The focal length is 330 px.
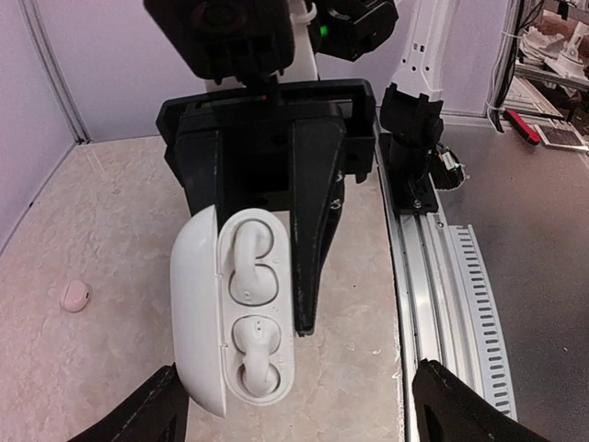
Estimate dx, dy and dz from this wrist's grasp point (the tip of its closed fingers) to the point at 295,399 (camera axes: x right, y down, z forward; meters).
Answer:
(-0.001, 0.131, 0.206)

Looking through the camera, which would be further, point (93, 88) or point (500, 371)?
point (93, 88)

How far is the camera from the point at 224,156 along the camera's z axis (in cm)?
12.1

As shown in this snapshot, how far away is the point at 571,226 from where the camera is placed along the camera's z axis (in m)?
0.41

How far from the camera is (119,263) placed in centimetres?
42.8

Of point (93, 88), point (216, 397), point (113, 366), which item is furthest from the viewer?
point (93, 88)

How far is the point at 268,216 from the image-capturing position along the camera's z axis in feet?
0.34

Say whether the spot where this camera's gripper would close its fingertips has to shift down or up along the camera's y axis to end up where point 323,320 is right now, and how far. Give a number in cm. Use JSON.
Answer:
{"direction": "down", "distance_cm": 6.2}

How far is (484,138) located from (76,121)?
3.198ft

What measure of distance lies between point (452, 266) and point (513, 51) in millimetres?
478

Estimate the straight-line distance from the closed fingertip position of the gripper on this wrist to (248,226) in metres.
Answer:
0.05

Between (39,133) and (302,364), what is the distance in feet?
2.48

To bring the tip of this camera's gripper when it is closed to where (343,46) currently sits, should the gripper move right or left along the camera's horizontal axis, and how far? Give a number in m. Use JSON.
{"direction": "right", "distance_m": 0.032}

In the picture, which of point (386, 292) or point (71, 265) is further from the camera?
point (71, 265)

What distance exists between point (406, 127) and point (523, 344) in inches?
12.53

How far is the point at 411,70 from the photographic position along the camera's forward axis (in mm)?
366

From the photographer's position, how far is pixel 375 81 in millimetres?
619

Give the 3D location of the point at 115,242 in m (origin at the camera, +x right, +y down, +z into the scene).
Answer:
(-0.282, 0.033, 0.457)

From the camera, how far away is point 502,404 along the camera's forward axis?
26.4 cm

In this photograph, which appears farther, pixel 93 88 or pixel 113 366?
pixel 93 88

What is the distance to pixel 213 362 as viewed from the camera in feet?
0.28

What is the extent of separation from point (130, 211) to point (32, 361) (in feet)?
0.96

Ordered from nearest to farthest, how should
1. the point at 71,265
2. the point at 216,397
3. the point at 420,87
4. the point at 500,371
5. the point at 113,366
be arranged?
the point at 216,397 < the point at 500,371 < the point at 113,366 < the point at 420,87 < the point at 71,265

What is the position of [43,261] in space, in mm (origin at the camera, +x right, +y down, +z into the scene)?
(-429, 69, 436)

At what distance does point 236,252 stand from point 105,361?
356 mm

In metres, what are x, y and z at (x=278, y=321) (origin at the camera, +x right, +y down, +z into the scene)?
(-0.005, 0.031, 0.096)

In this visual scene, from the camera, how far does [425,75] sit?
359 mm
